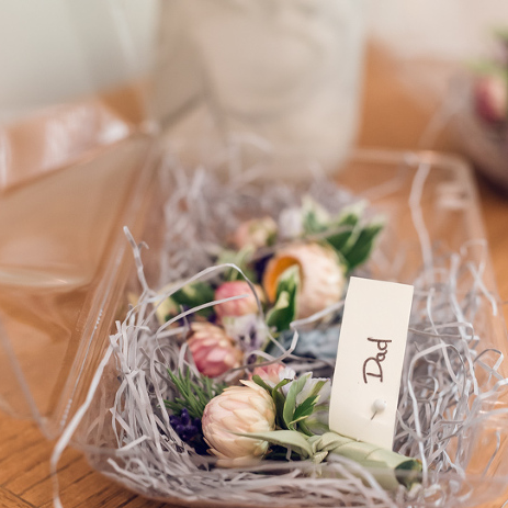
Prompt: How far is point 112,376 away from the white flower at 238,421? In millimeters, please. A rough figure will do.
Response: 48 mm.

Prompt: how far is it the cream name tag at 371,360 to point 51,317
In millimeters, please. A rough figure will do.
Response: 114 mm.

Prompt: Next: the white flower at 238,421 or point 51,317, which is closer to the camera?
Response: The white flower at 238,421.

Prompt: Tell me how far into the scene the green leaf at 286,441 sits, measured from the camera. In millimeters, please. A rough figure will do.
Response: 286 mm.

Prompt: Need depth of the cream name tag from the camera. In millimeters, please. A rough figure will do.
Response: 307 mm.

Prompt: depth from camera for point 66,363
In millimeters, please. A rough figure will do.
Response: 327 mm.

